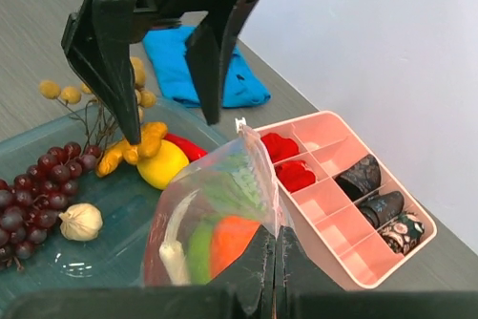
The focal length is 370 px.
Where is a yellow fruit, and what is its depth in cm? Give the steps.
Location: (158, 169)
Edges: (145, 181), (178, 147)
Span in the image = √((178 − 145)² + (181 − 147)²) = 47 px
Real span ≈ 6.6 cm
Distance = focal length × real span ÷ span in the image = 370 × 6.6 ÷ 47 = 52.0 cm
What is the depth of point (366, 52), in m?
0.742
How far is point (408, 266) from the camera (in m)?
0.684
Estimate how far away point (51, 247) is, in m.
0.448
